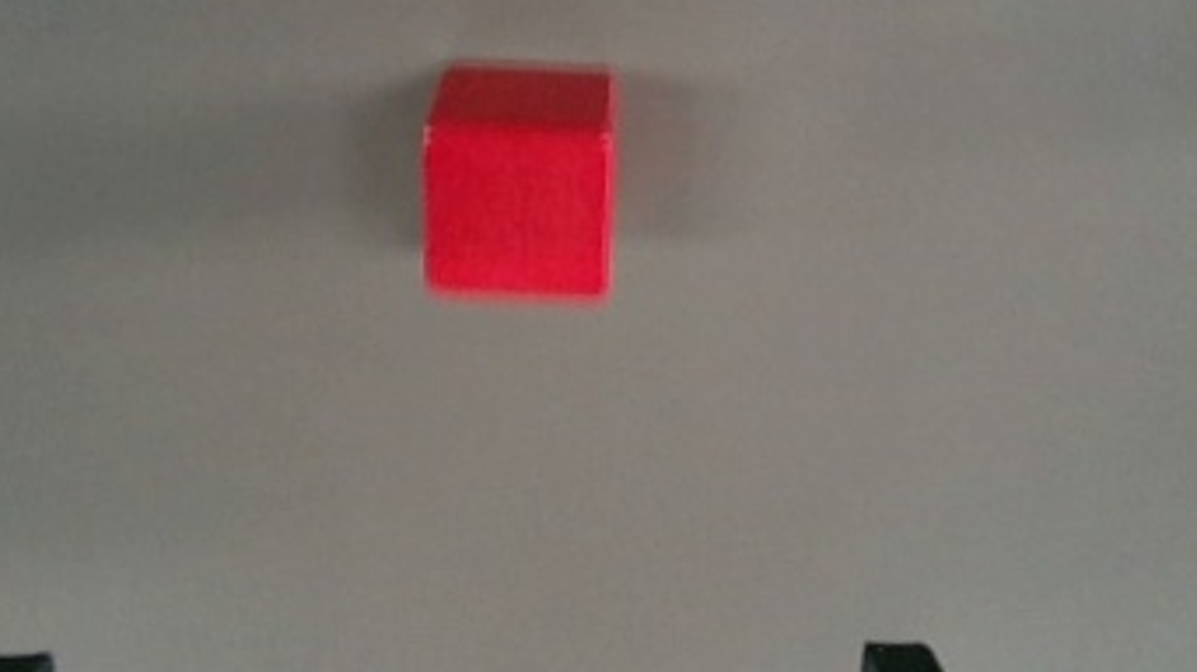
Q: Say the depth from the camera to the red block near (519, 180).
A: Measured from the camera, the red block near (519, 180) is 34.9 centimeters away.
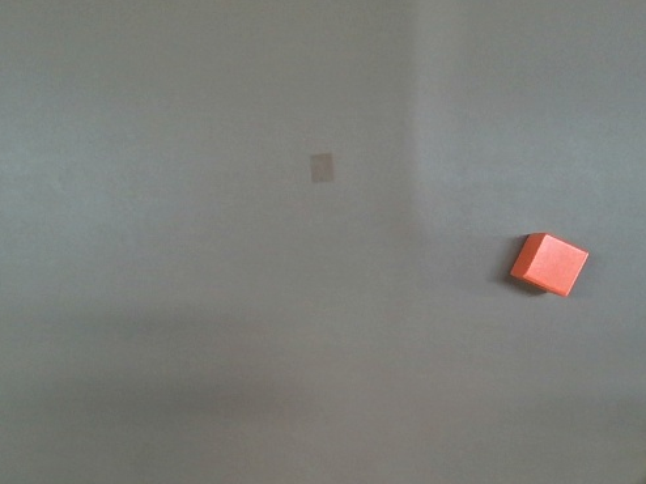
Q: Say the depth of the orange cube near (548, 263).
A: Measured from the camera, the orange cube near (548, 263) is 50.1 centimeters away.
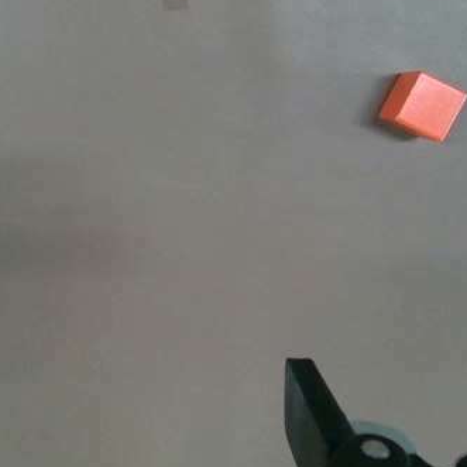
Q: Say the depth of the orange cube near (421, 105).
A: Measured from the camera, the orange cube near (421, 105) is 49.1 centimeters away.
